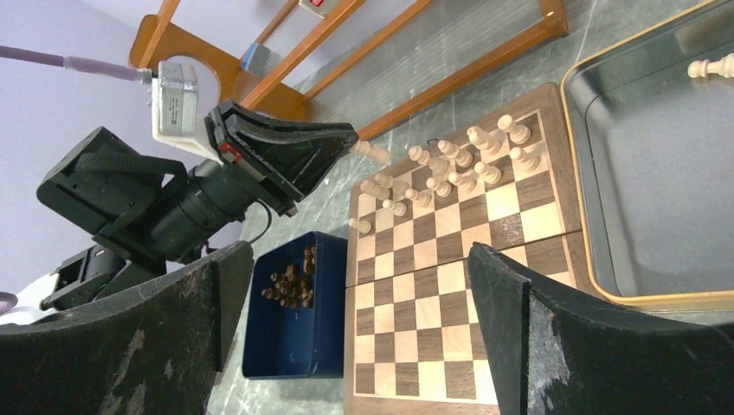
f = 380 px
Is the small cream turned chessman at <518, 131> left or right of the gripper, and by how much?
Looks like 13.5 centimetres right.

Distance the end effector must still advance to draw even with the small cream turned chessman at <518, 131>?
18.5 centimetres.

